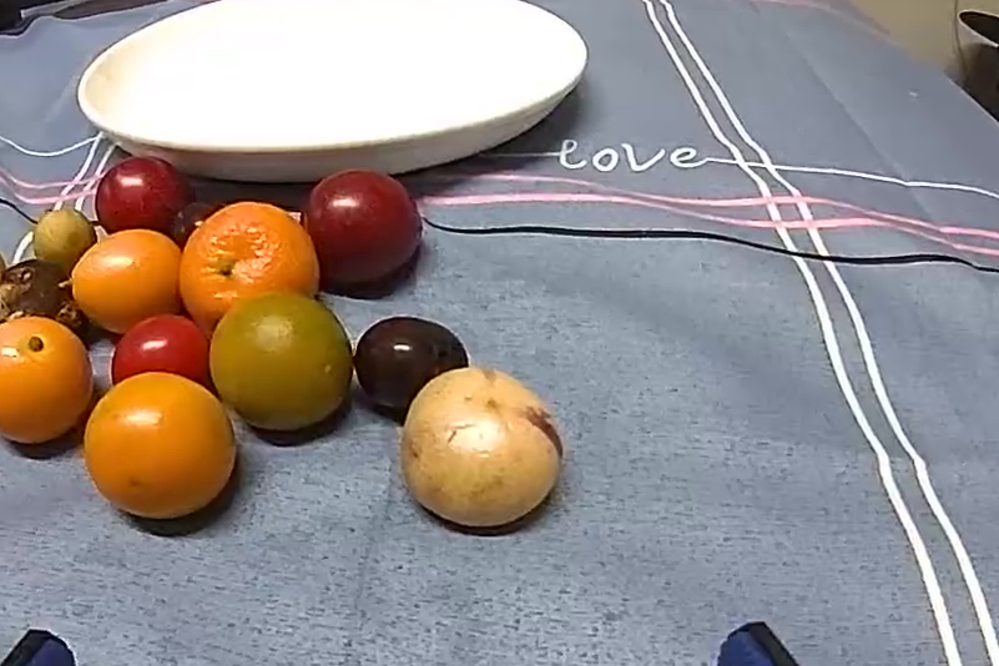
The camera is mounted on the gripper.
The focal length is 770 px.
[request] Which one's further back, the pale speckled fruit at pixel column 483, row 448 or the white plate?
[reply] the white plate
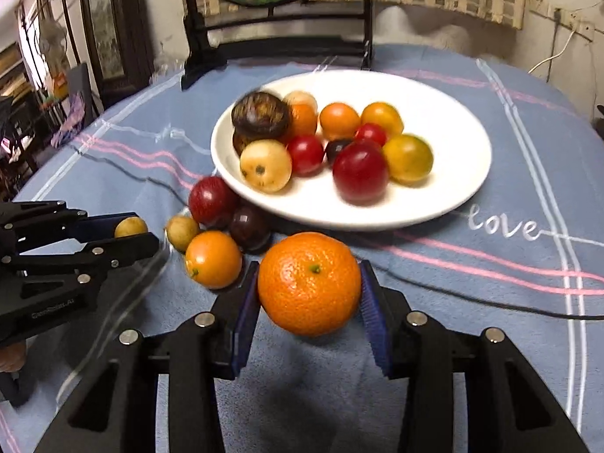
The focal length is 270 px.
[request] Which one's further back, the big orange at pixel column 309, row 280 or the red tomato at pixel column 307, row 152?
[reply] the red tomato
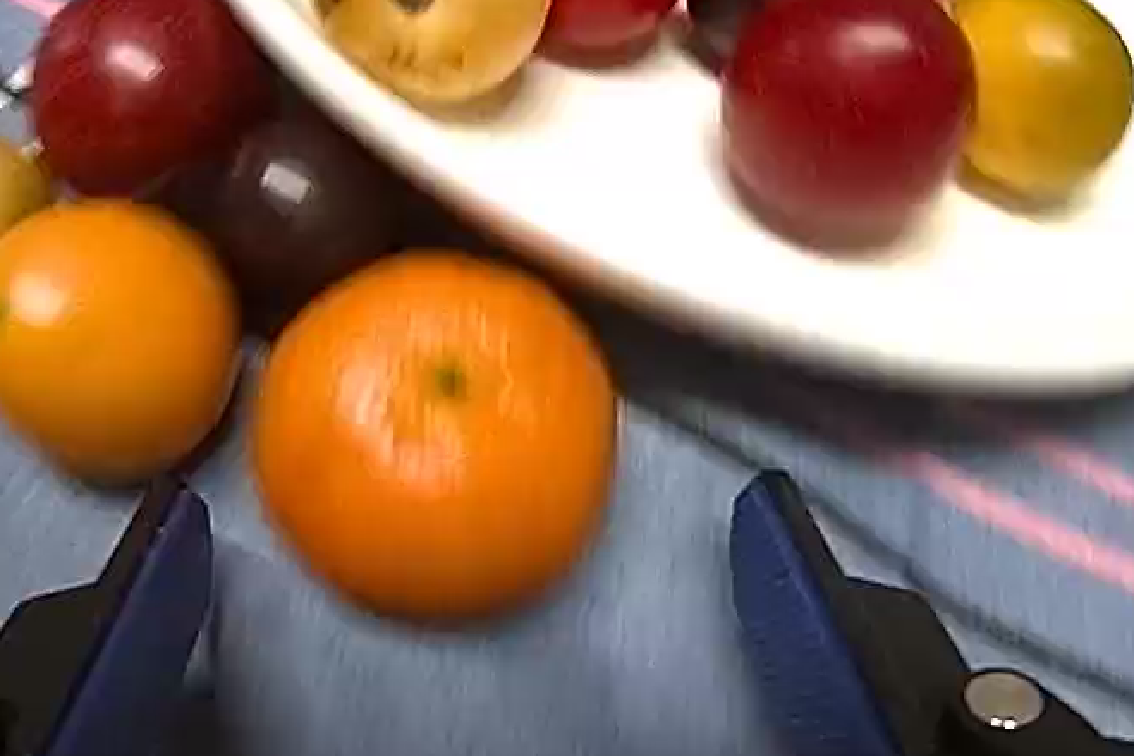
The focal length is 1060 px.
[request] Which one's further back, the big orange at pixel column 437, row 404 or the white plate?
[reply] the white plate
